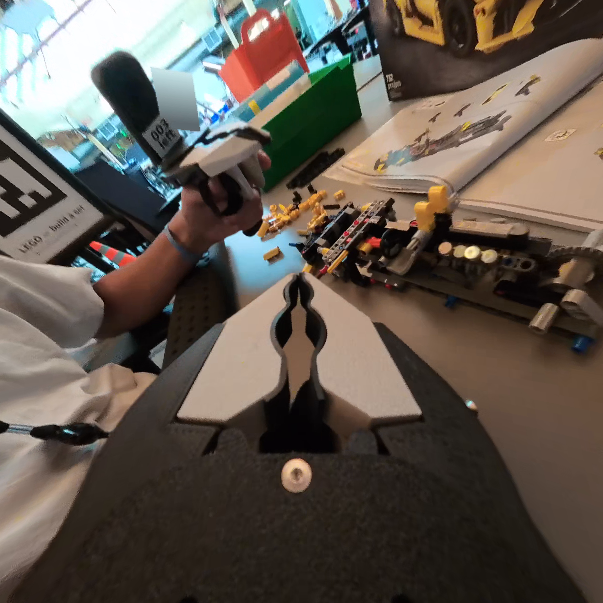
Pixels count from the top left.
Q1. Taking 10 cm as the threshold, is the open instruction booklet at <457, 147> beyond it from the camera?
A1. yep

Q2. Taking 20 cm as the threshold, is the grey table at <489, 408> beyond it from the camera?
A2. nope

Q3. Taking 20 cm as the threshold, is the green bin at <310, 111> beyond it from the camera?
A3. yep

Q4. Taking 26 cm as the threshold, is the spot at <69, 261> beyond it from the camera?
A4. yep

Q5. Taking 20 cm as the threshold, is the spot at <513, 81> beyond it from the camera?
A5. yep

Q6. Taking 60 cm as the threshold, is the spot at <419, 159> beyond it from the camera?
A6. nope

